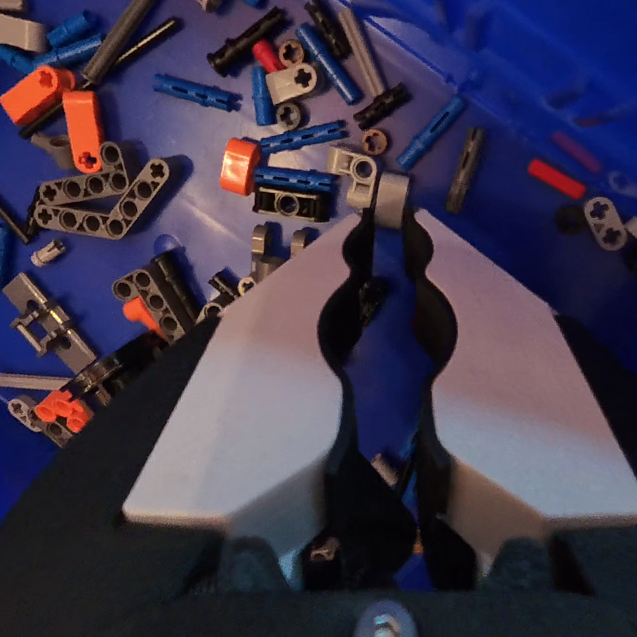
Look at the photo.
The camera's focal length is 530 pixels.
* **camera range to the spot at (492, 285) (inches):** 3.9
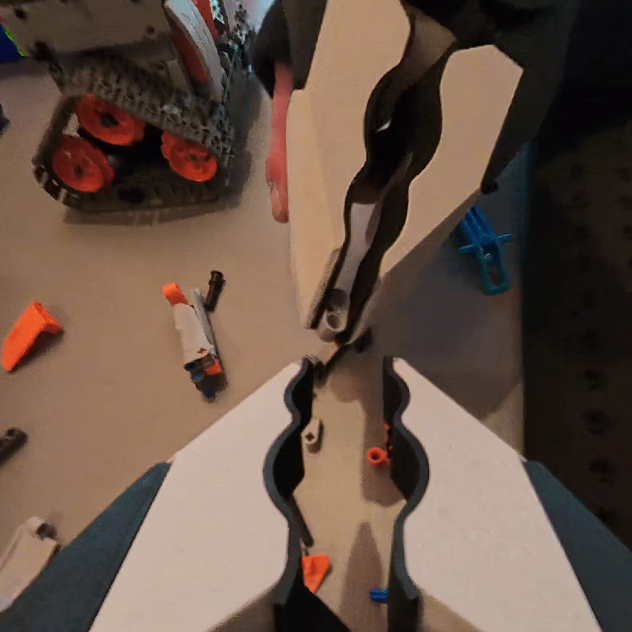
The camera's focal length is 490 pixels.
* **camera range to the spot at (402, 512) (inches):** 3.1
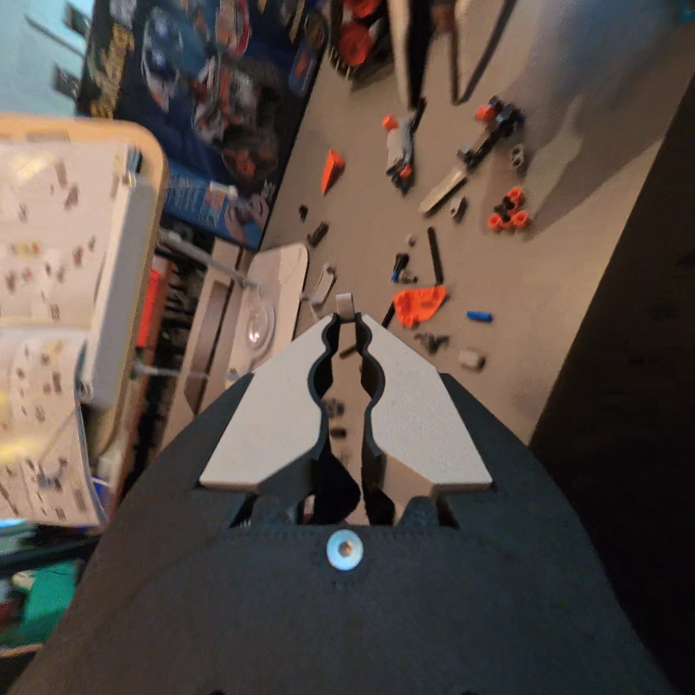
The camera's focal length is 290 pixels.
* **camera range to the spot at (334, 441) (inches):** 10.8
